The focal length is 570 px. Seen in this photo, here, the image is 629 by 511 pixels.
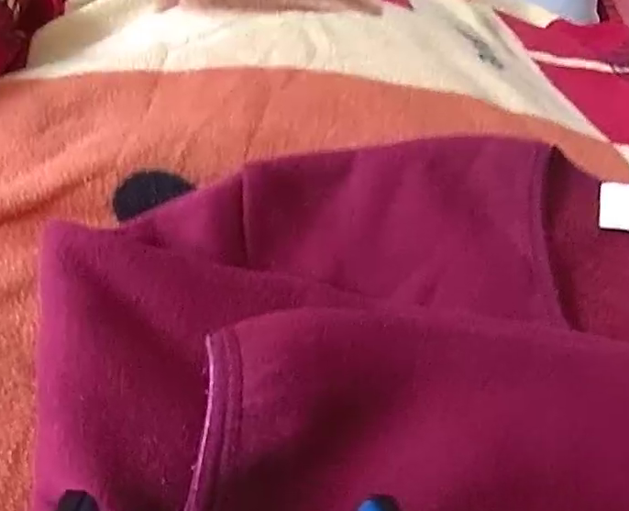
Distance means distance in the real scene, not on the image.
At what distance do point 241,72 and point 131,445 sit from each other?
179 millimetres

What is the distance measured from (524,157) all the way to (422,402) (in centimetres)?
10.4

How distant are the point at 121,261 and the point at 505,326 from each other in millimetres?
127

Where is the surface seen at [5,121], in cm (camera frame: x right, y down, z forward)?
(-13.9, -6.8, 22.7)

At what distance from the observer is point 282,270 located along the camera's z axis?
19.2cm

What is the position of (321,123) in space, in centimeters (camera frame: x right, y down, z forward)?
(0.4, -5.5, 23.0)

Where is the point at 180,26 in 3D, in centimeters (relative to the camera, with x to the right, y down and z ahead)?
(-6.7, -12.6, 27.9)

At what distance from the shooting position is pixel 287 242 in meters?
0.20

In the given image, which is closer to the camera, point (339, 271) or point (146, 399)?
point (146, 399)

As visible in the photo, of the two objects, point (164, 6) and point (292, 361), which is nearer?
point (292, 361)

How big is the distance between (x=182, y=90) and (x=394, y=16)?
13.8 cm

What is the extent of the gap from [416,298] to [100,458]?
0.381 feet

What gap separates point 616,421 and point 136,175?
0.19 m

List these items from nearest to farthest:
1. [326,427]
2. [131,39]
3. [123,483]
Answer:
[123,483] → [326,427] → [131,39]

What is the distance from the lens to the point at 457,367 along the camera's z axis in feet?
0.56

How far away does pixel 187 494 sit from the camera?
0.417ft

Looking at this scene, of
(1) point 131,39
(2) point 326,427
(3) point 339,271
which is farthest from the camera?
(1) point 131,39

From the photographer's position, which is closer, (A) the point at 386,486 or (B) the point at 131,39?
(A) the point at 386,486

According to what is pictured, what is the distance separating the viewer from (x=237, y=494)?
0.13m

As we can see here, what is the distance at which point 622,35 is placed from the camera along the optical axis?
1.379ft

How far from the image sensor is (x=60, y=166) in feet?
0.68

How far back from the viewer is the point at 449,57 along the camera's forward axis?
283 millimetres

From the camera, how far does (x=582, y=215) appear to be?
0.21 m
